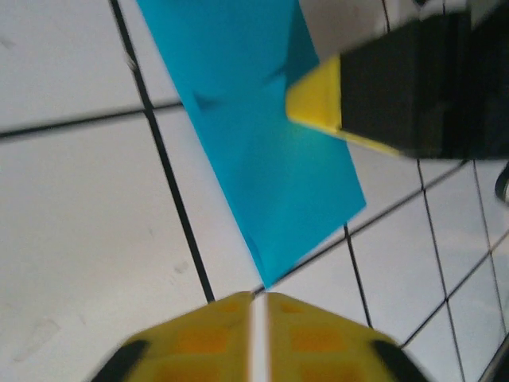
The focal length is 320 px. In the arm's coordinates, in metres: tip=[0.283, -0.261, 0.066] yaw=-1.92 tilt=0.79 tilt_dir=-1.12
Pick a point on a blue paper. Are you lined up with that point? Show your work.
Blue paper: at (234, 53)
Going straight down, the gripper lands at: (182, 276)
Gap right in the picture ≈ 0.025 m
Gap up in the picture ≈ 0.110 m
Picture right, in the arm's axes = (cos(yaw), sin(yaw)) = (cos(-1.92), sin(-1.92)) = (-0.342, -0.940)
Picture up, in the arm's axes = (-sin(yaw), cos(yaw)) = (0.940, -0.342)
Move = gap right × picture right + gap up × picture up = 0.025 × (-0.342, -0.940) + 0.110 × (0.940, -0.342) = (0.095, -0.061) m
Target = tip + move = (0.283, -0.261) + (0.095, -0.061) = (0.378, -0.322) m
Length of the move = √(0.095² + (-0.061)²) = 0.113 m
Lined up (within 0.02 m)? 0.113 ≥ 0.02, so no
